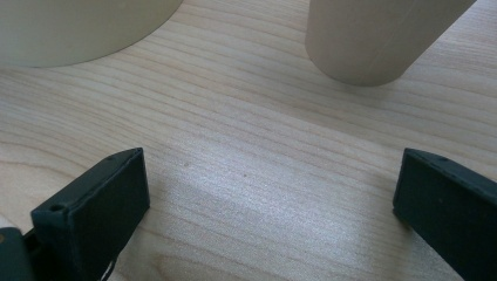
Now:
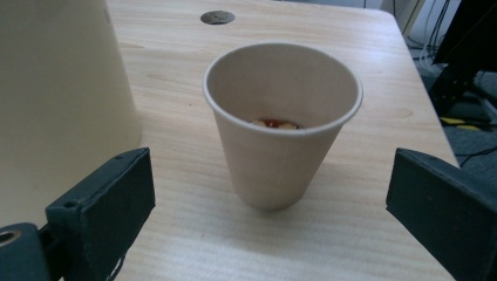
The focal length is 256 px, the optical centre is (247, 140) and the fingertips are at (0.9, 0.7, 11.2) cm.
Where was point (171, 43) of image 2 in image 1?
out of view
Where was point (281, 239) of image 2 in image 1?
[368, 120]
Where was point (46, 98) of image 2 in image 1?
out of view
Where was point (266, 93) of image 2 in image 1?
out of view
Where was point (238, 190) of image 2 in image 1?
[313, 58]
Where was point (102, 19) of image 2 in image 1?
out of view
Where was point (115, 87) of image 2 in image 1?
out of view
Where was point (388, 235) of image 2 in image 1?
out of view
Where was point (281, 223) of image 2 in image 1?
[370, 101]
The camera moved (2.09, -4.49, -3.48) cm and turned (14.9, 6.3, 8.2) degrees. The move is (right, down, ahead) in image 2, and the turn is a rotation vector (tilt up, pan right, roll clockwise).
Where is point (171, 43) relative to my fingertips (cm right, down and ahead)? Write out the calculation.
In image 1: out of view, so can't triangulate
Depth ≈ 30.9 cm
Right of the camera ≈ -9.3 cm
Down from the camera ≈ -11.8 cm
Offset = (right, down, depth) - fingertips = (-9.3, -11.8, 30.9) - (0.9, 0.7, 11.2) = (-10.2, -12.5, 19.7) cm
Would the fingertips close on that exact spot? no
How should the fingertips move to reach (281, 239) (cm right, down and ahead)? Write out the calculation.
In image 1: (368, 120)
Lens distortion: small
Without the rotation = (368, 120) rotated by (-14.9, -6.3, -8.2) degrees = (336, 172)
Shift in y = 172 - 239 = -67 px
Pixels from centre = 172 - 140 = 32 px
Depth = (focal length · move down - pixels from centre · move ahead) / shift = (256 · (-4.49) - 32 · (-3.48)) / (-67) = (-1149.44 - (-111.36)) / (-67) = -1038.08 / (-67) = 15.5 cm
Right of the camera = (x - centre x) · depth / focal length = (281 - 247) · 15.5 / 256 = 2.1 cm
Down from the camera = (y - centre y) · depth / focal length = (239 - 140) · 15.5 / 256 = 6.0 cm
Offset = (right, down, depth) - fingertips = (2.1, 6.0, 15.5) - (0.9, 0.7, 11.2) = (1.2, 5.3, 4.3) cm
Would the fingertips close on that exact spot? no
